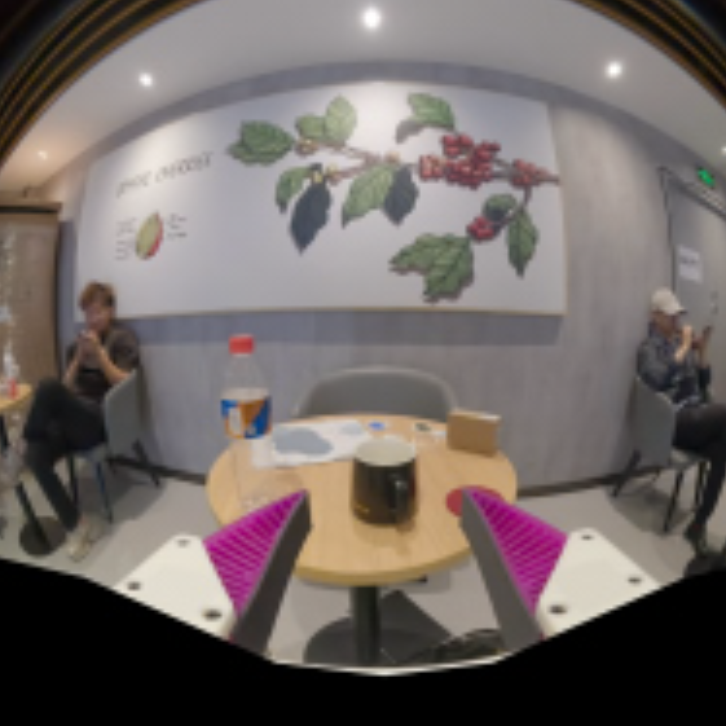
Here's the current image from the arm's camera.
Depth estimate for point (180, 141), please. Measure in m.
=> 1.43
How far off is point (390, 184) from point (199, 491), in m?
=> 1.99
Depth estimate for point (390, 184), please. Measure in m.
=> 1.42
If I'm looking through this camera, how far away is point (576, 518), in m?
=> 1.43
